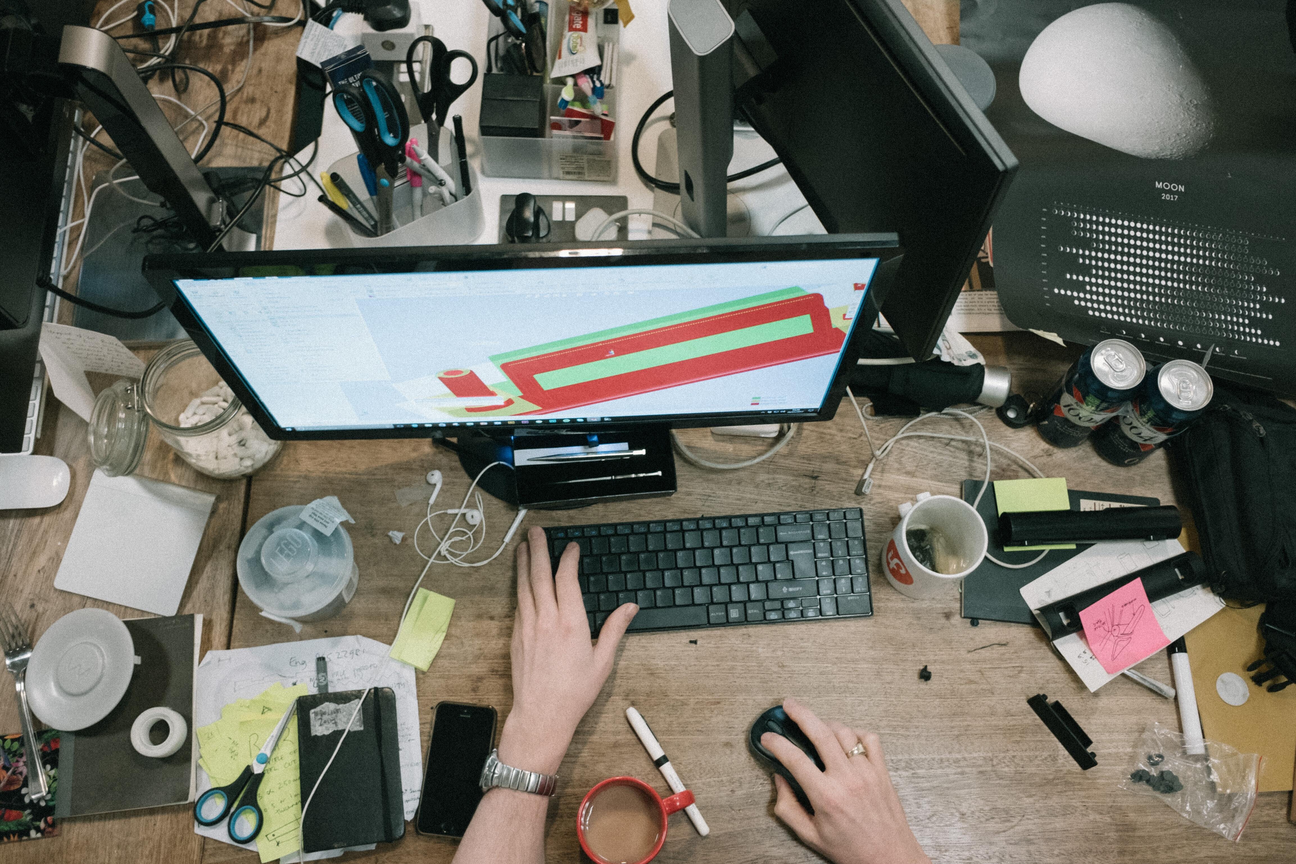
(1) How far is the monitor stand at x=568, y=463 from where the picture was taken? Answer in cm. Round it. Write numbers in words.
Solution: ninety-three centimetres
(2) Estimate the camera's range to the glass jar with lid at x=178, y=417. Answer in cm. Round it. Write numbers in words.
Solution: eighty-nine centimetres
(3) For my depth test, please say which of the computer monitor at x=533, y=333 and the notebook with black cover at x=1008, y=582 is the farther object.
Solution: the notebook with black cover
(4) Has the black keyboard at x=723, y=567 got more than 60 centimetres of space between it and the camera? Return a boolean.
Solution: true
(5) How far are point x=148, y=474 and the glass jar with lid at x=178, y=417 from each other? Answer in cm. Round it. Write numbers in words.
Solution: seven centimetres
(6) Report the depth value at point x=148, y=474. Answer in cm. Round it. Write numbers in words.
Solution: ninety-two centimetres
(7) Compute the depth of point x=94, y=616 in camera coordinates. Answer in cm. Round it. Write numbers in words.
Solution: eighty-three centimetres
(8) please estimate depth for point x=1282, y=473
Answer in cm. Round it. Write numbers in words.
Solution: ninety centimetres
